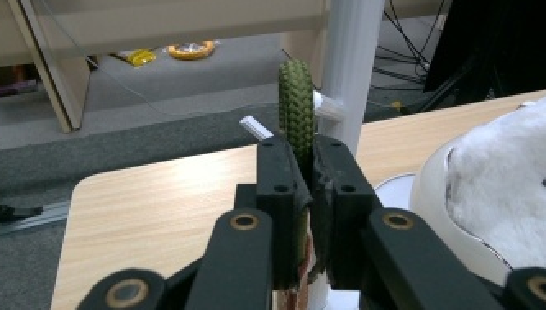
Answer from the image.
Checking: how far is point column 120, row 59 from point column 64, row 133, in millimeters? 752 mm
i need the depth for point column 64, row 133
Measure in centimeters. 151.9 cm
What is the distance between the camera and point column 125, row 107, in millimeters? 1690 mm
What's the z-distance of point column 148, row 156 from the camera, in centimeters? 141.9 cm
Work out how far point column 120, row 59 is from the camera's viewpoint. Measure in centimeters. 209.9 cm
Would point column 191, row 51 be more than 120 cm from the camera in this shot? yes
